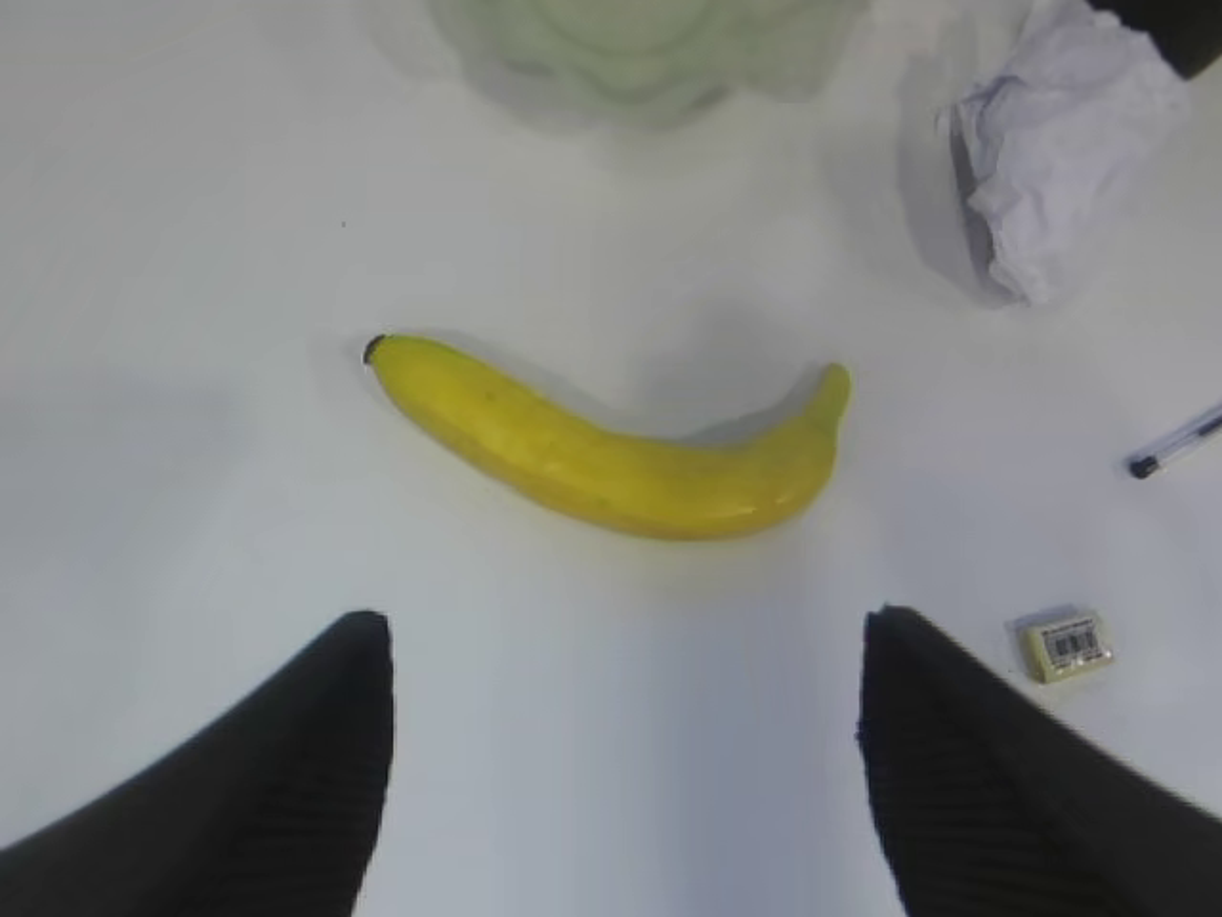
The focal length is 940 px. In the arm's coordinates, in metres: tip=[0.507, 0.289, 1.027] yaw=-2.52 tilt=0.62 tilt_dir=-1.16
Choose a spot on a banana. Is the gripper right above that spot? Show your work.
Banana: at (652, 488)
Where the gripper would land: (523, 661)
Error right in the image ≈ 0.043 m
Error up in the image ≈ 0.062 m
Image right, in the arm's axes = (cos(yaw), sin(yaw)) = (cos(-2.52), sin(-2.52)) = (-0.813, -0.582)
Image up, in the arm's axes = (-sin(yaw), cos(yaw)) = (0.582, -0.813)
Move = error right · image right + error up · image up = 0.043 · (-0.813, -0.582) + 0.062 · (0.582, -0.813) = (0.001, -0.075) m
Goal = tip + move = (0.507, 0.289) + (0.001, -0.075) = (0.508, 0.214) m
Length of the move = √(0.001² + (-0.075)²) = 0.075 m
Lined up (within 0.02 m)? 0.075 ≥ 0.02, so no
